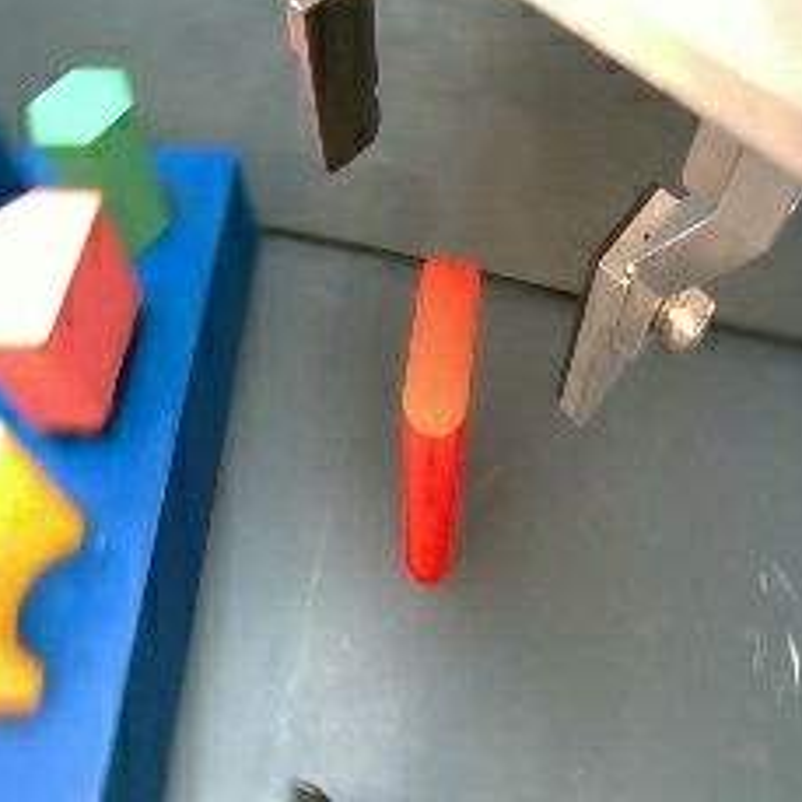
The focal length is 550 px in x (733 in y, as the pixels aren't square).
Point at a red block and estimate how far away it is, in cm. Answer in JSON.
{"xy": [443, 344], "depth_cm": 17.4}
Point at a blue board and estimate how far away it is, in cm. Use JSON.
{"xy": [110, 625], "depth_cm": 18.3}
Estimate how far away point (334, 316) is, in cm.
30.6
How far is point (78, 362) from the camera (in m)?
0.189
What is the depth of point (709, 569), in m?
0.248
